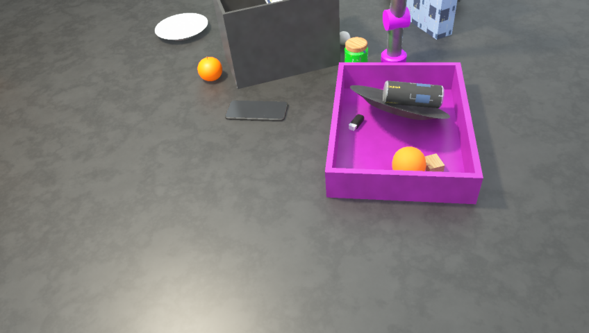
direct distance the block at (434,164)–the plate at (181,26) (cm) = 100
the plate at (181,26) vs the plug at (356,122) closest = plug
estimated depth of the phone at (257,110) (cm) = 122
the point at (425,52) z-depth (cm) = 136
